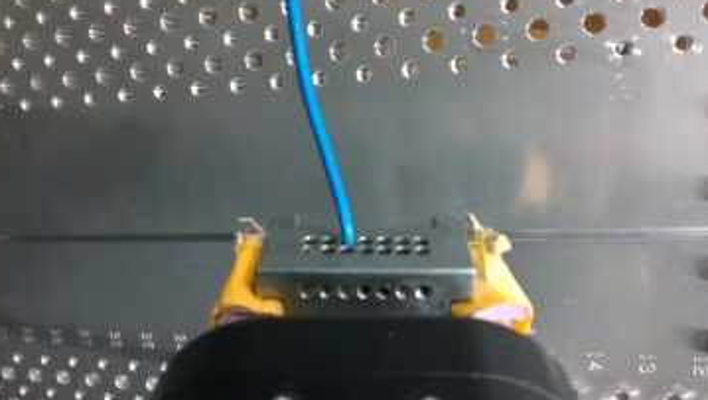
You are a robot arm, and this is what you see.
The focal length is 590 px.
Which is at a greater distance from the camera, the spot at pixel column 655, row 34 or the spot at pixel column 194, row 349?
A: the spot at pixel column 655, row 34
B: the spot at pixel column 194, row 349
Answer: A
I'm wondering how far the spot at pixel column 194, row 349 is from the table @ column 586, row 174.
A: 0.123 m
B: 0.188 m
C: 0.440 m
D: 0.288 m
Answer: B
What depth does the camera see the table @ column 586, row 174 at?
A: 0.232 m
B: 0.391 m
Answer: A
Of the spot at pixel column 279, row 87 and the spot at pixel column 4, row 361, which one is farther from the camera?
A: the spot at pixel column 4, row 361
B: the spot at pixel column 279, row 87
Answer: A
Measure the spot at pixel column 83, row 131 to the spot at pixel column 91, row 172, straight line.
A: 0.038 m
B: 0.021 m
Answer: B
